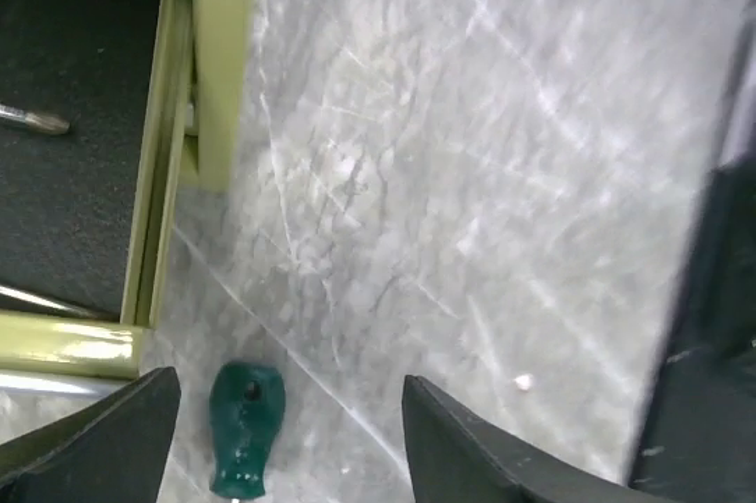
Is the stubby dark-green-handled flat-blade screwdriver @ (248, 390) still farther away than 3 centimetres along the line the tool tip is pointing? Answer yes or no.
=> Yes.
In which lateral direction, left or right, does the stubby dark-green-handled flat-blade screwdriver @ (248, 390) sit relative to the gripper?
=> Left.
